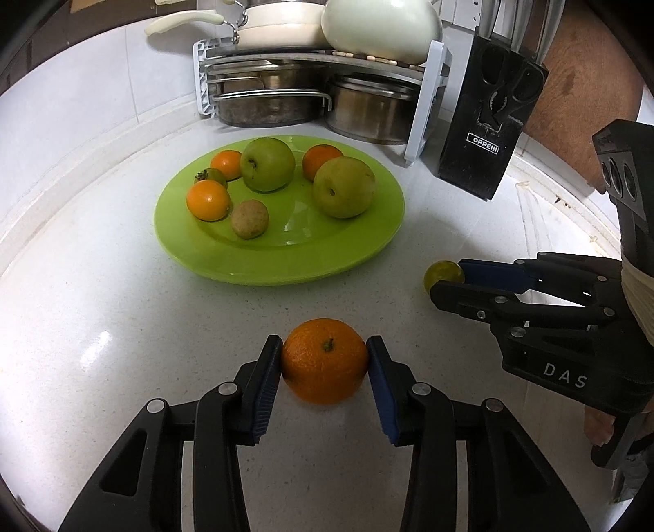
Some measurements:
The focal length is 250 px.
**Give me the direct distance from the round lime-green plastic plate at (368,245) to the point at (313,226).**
49 millimeters.

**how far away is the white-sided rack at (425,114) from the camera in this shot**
217 millimeters.

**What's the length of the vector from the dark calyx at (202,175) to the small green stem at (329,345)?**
183 millimeters.

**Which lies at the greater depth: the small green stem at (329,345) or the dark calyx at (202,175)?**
The dark calyx.

